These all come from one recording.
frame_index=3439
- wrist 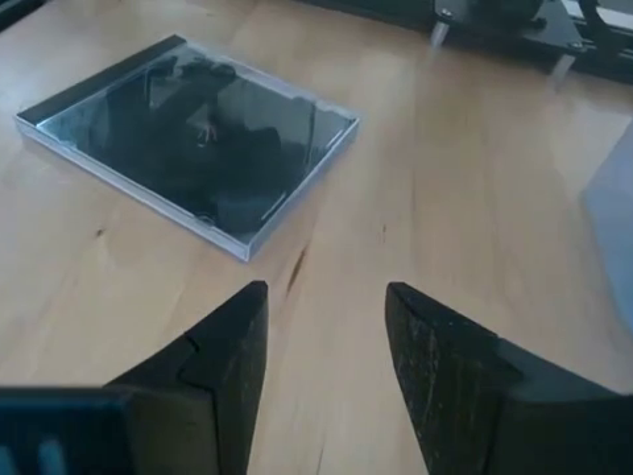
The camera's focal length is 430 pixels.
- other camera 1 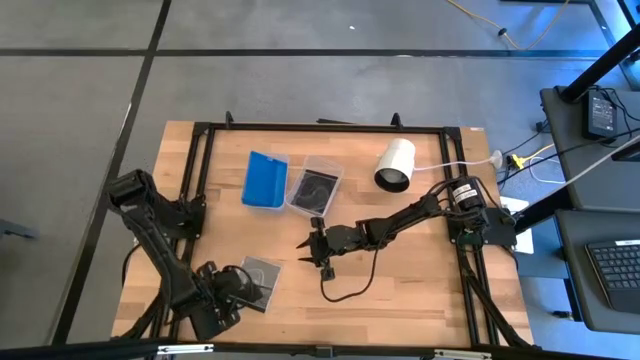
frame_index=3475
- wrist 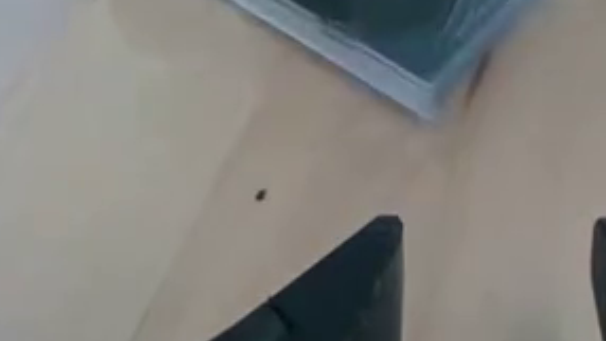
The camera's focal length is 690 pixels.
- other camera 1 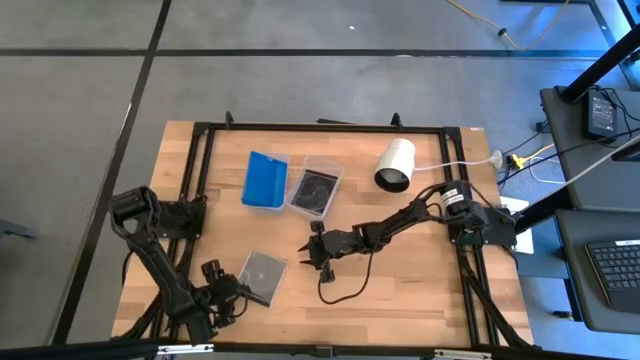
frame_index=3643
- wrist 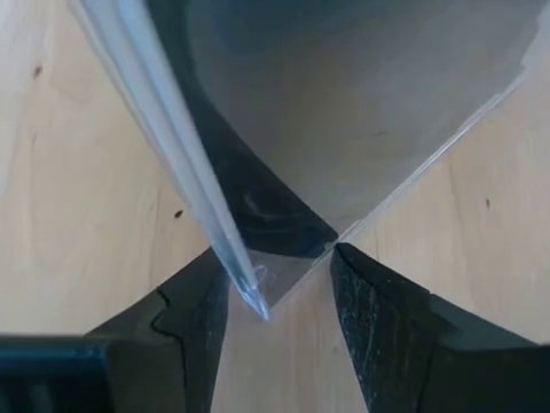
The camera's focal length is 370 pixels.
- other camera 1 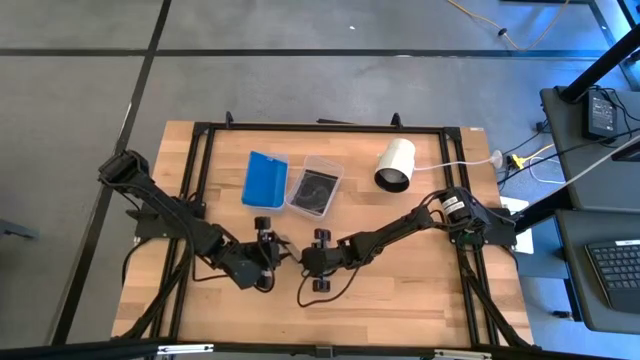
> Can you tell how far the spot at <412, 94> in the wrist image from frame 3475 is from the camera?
0.148 meters
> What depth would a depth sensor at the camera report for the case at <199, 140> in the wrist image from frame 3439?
0.235 meters
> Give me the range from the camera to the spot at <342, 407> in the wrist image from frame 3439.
0.157 meters
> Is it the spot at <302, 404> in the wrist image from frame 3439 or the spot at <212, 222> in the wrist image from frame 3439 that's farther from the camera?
The spot at <212, 222> in the wrist image from frame 3439
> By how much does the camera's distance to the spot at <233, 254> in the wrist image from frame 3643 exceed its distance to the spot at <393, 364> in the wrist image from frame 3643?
0.023 meters
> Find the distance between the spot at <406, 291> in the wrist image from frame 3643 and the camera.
0.079 meters
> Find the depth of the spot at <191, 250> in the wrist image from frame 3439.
0.189 meters
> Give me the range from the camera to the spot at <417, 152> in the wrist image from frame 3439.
0.266 meters
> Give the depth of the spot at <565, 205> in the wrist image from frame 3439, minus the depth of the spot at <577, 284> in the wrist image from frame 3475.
0.135 meters
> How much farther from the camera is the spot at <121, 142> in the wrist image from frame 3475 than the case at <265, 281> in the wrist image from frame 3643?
0.033 meters
